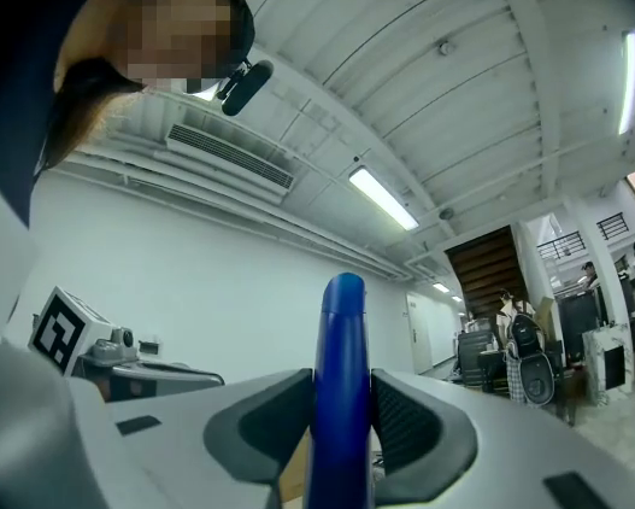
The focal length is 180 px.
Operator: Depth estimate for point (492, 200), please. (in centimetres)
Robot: about 207.4 centimetres
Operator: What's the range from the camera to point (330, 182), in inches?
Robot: about 85.5 inches
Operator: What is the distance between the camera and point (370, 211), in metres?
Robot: about 2.588 metres
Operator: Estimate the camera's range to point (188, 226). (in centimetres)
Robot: about 193.7 centimetres
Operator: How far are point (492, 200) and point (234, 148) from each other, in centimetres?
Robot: about 348.4 centimetres
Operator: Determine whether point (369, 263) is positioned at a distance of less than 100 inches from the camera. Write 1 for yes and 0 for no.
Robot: 0
